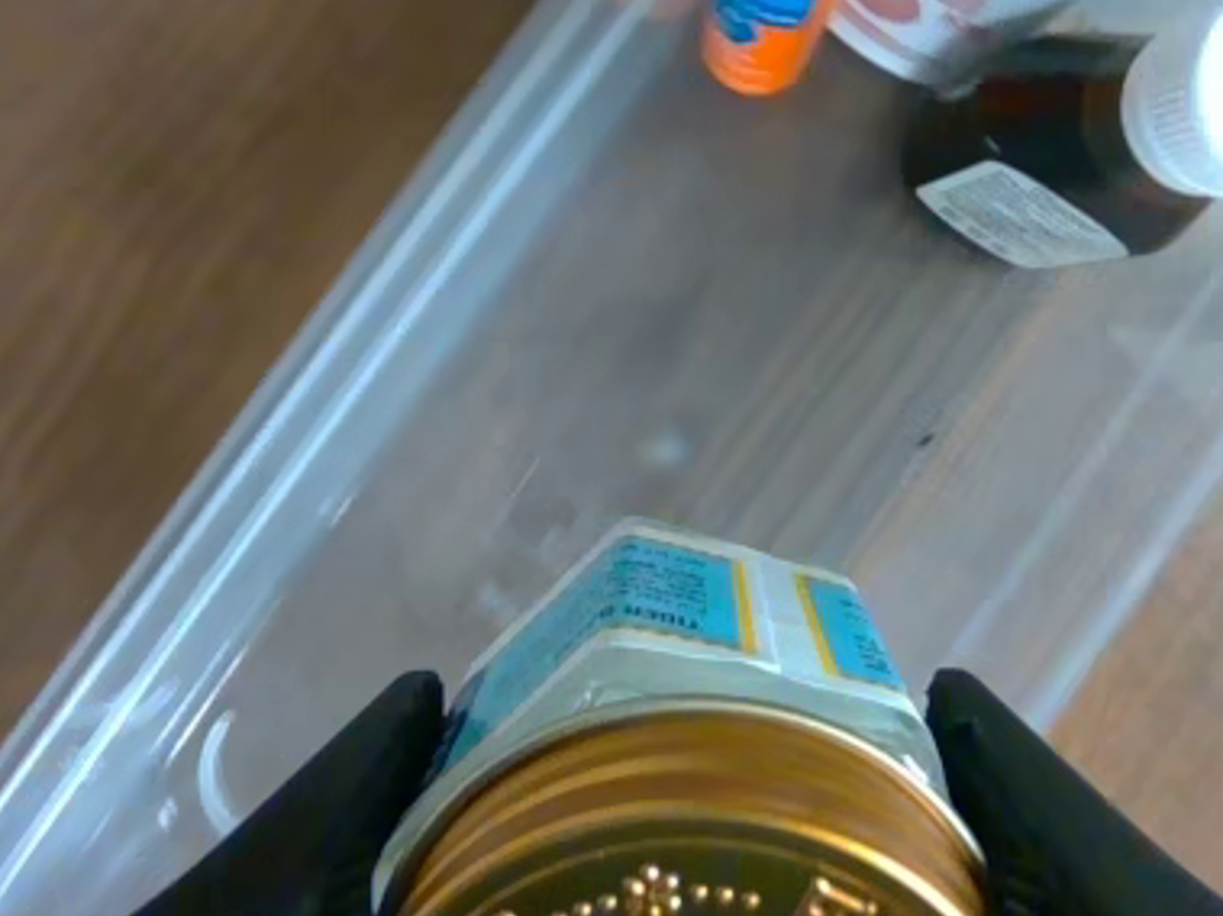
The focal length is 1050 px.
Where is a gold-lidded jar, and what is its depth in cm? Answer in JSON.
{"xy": [698, 817], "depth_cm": 5.8}
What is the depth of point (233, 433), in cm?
25.8
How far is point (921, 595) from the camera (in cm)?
27.3
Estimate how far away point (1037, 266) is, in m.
0.25
